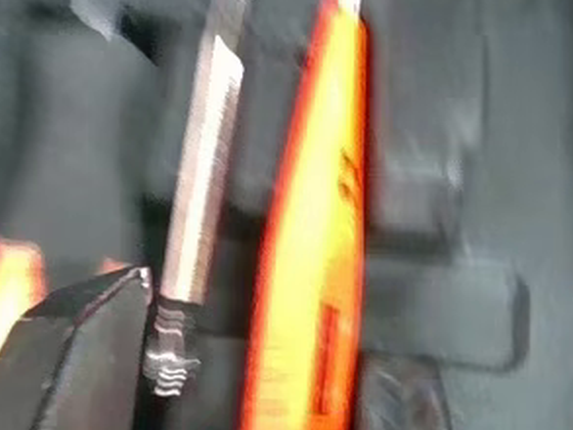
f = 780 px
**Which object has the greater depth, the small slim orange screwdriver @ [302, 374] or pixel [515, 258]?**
Pixel [515, 258].

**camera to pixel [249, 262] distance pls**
12.5 cm.

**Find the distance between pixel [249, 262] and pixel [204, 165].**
1.7 cm.

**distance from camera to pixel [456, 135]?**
12.7 cm.

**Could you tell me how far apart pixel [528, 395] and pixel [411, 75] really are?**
5.7 cm.

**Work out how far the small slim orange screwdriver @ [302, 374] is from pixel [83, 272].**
3.5 cm.

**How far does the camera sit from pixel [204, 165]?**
12.5 cm.

